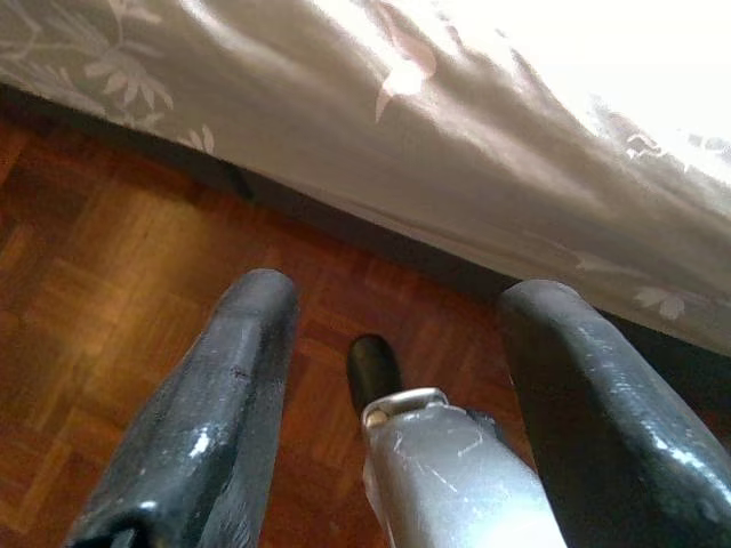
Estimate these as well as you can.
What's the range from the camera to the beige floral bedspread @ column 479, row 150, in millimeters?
The camera is 288 millimeters from the beige floral bedspread @ column 479, row 150.

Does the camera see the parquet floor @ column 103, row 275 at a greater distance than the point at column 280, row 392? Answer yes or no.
Yes

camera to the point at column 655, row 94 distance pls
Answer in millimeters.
Looks like 261 millimeters.

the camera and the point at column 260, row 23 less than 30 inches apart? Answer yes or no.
Yes

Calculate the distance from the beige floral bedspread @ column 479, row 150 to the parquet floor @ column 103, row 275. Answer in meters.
About 0.618 meters.

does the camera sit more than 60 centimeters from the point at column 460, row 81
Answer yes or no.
No

